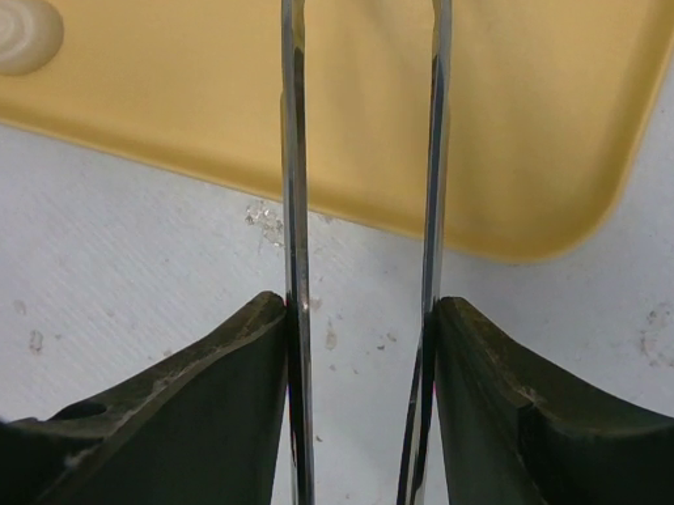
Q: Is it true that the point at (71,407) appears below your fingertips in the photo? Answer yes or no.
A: Yes
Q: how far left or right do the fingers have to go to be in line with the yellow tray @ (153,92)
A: Left: 7.8 cm
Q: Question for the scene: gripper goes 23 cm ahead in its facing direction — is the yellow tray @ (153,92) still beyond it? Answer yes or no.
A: No
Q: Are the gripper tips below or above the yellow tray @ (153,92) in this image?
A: Below
